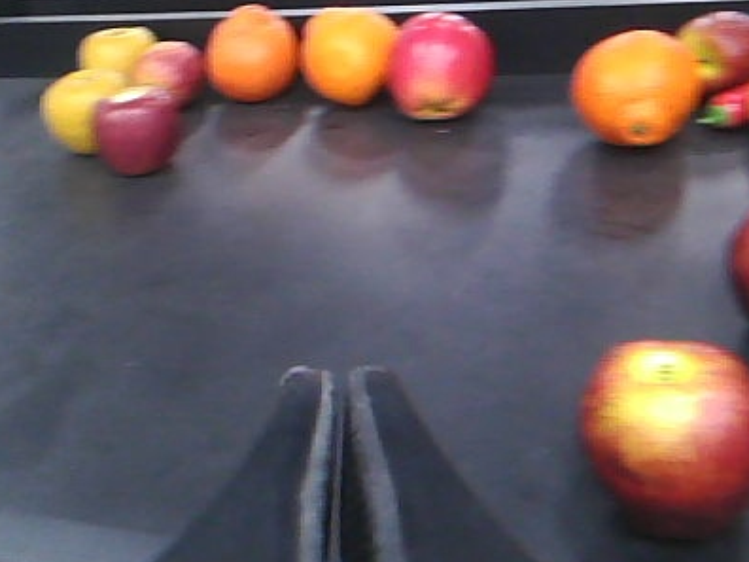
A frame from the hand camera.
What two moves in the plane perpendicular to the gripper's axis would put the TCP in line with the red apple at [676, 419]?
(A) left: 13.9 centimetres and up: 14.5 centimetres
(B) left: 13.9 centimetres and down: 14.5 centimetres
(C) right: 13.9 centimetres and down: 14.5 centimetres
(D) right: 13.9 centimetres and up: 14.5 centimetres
(C) right: 13.9 centimetres and down: 14.5 centimetres
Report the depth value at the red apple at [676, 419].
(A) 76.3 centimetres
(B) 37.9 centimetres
(B) 37.9 centimetres
